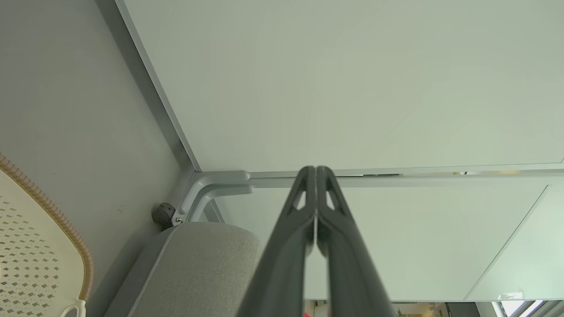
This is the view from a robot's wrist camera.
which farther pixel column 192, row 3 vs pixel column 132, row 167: pixel column 132, row 167
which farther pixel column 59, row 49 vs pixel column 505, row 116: pixel column 505, row 116
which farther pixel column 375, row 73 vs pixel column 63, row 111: pixel column 375, row 73
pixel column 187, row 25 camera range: 615 millimeters
